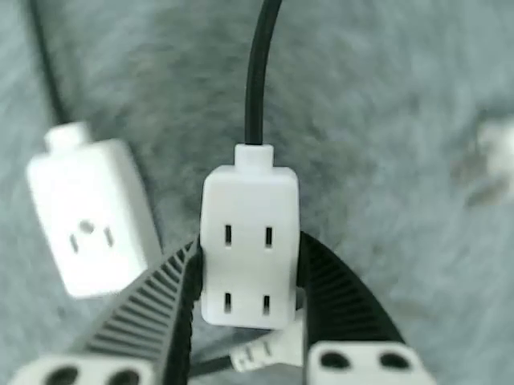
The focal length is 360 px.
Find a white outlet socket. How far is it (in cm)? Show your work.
Location: (249, 201)
Edges: (246, 326), (252, 145)
Size in the image = √((252 - 246)² + (326 - 145)²) = 181 px
True size ≈ 5.8 cm
Depth = focal length × true size / size in the image = 360 × 5.8 / 181 = 11.5 cm
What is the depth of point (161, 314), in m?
0.087
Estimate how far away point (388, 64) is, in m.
0.120
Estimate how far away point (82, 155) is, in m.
0.112
